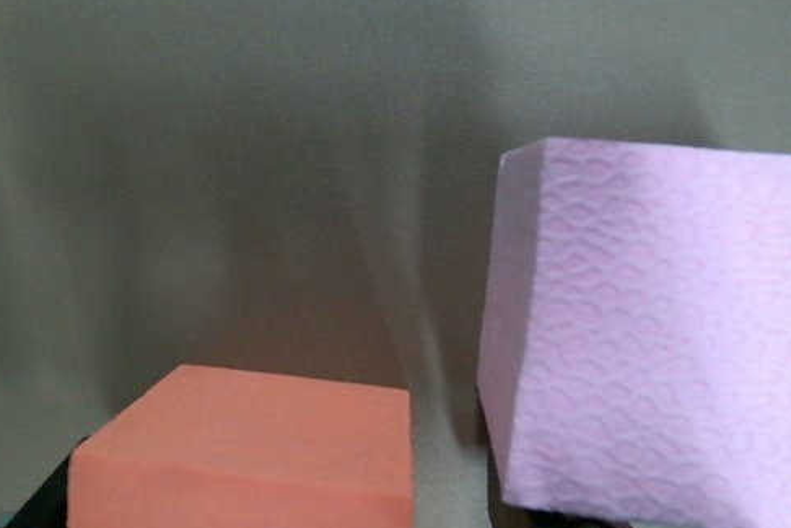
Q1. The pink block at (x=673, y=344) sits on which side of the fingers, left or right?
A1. right

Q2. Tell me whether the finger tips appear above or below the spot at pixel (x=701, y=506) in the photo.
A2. above

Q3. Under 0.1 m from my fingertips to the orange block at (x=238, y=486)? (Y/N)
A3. Y

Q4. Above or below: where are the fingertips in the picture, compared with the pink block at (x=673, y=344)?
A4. below

